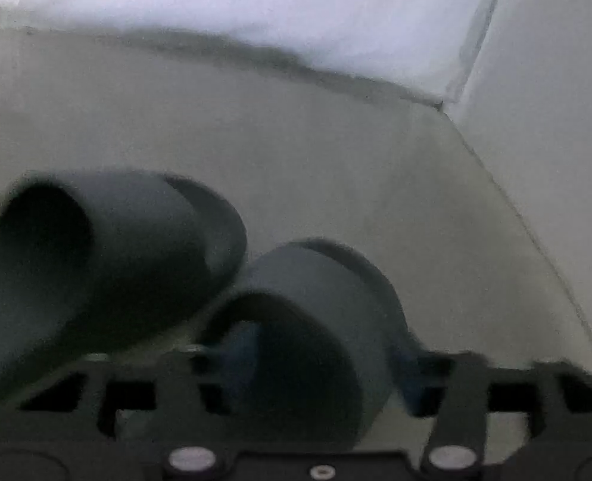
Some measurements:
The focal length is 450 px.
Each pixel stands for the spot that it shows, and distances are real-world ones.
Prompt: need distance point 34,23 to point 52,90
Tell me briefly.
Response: I get 19.4 centimeters.

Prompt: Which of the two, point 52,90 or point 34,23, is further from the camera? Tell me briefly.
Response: Point 34,23, by depth.

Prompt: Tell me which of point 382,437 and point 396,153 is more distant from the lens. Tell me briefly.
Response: Point 396,153 is further away.

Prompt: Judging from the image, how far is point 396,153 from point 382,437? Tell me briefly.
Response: About 36.2 centimeters apart.

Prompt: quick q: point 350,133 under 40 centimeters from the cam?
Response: No.

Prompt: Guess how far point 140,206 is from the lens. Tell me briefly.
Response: It's 21.4 centimeters away.

